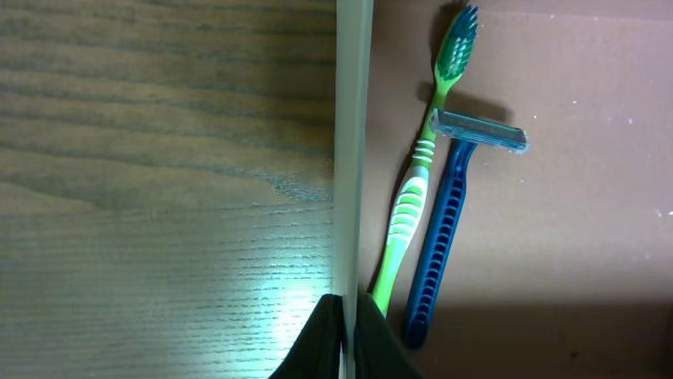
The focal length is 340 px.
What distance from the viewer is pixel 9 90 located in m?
0.140

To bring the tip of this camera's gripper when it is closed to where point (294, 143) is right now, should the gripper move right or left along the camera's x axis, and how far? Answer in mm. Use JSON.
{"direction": "left", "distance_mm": 19}

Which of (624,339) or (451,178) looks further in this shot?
(624,339)

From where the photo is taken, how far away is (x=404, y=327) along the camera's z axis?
17.0 cm

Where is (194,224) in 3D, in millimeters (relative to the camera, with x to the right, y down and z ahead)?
(-67, 16, 157)

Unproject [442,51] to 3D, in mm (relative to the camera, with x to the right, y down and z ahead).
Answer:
(43, -59, 143)

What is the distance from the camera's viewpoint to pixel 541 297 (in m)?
0.176

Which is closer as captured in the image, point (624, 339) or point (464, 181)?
point (464, 181)

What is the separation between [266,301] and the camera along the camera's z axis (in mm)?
168

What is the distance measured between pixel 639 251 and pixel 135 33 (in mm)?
262

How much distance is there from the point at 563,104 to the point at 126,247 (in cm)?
21.3

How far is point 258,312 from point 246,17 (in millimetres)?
135

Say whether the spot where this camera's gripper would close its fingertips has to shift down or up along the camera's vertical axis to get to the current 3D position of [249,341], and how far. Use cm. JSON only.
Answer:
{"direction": "down", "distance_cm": 4.2}

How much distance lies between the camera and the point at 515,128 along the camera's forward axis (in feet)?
0.497

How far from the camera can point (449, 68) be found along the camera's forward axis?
0.143 metres

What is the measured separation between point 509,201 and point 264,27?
0.138m

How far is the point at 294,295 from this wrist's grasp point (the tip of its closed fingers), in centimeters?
7.8

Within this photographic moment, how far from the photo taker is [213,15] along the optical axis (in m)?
0.142

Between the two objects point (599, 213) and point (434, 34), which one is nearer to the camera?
point (434, 34)

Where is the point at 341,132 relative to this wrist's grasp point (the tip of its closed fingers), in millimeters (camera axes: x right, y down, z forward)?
(2, -59, 51)

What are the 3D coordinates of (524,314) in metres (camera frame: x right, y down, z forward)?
(0.097, 0.065, 0.177)

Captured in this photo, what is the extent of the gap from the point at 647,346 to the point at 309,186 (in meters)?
0.206

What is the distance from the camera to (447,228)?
161 millimetres

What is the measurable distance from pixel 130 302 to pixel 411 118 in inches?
6.19

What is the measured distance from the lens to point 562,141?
0.161 meters
